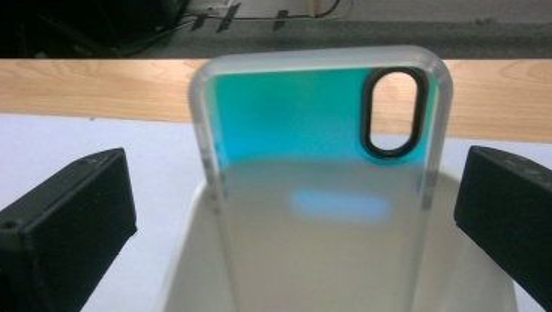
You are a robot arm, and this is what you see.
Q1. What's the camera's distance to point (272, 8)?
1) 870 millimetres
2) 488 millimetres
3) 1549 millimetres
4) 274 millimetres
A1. 3

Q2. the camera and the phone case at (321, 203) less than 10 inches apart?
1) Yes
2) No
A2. 1

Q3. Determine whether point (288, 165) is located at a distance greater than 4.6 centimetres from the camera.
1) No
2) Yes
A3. 2

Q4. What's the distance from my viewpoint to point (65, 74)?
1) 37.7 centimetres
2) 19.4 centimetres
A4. 1

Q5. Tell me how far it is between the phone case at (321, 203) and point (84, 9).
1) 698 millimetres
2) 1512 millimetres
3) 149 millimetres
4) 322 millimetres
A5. 2

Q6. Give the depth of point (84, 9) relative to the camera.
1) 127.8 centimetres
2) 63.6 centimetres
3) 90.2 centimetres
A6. 1

